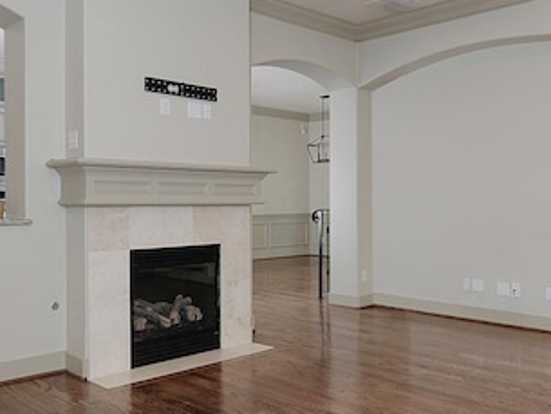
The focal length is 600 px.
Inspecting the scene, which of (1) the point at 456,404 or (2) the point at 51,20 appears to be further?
(2) the point at 51,20

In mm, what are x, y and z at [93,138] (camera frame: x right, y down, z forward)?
(-1255, -475, 4187)

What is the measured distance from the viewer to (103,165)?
409 centimetres

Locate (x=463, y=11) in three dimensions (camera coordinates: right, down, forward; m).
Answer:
(1.81, -1.88, 5.71)

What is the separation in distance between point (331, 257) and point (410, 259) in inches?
37.2

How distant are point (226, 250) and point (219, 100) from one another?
4.10ft

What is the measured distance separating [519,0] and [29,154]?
4.32 meters

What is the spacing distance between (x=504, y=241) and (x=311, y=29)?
2.89m

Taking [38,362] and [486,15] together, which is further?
[486,15]

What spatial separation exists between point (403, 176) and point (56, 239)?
384cm

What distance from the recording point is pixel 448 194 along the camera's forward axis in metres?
6.31

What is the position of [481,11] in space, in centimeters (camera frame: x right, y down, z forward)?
(195, -185, 562)

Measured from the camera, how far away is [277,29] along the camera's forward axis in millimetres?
5849

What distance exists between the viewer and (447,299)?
20.7 feet

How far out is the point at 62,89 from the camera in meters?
4.38

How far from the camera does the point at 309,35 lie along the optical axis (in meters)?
6.16

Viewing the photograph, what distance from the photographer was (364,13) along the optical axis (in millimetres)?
6087

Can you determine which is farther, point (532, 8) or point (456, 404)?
point (532, 8)

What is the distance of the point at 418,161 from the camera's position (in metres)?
6.56

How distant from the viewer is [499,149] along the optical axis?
592 cm

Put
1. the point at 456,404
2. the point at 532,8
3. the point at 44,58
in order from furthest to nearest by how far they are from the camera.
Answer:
the point at 532,8 → the point at 44,58 → the point at 456,404

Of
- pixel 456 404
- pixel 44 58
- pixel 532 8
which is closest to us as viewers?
pixel 456 404

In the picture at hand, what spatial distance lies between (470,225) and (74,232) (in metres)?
3.88
